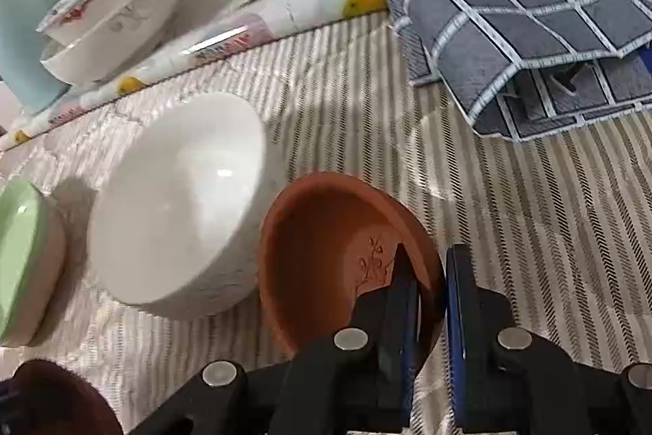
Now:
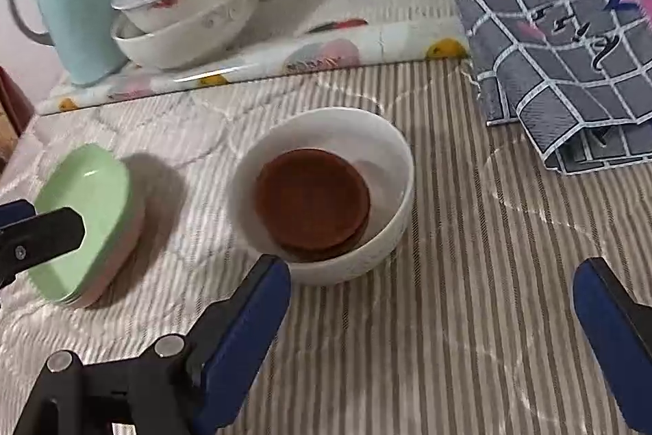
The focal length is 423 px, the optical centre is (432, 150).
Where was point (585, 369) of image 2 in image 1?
out of view
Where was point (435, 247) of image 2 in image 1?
hidden
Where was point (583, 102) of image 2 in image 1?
[530, 34]
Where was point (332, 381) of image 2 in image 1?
hidden
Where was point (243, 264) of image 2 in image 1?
hidden
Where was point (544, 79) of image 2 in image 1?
[462, 10]
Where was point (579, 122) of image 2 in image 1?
[514, 62]
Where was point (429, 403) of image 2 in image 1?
out of view
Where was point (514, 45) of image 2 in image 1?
out of view
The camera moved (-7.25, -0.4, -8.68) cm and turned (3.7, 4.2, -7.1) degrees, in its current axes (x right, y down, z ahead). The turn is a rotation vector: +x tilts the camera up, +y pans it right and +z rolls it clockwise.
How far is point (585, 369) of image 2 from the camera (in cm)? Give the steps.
In image 1: out of view, so can't triangulate
Depth: about 22.0 cm
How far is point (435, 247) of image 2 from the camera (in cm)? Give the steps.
In image 1: hidden, so can't triangulate
Depth: about 28.2 cm
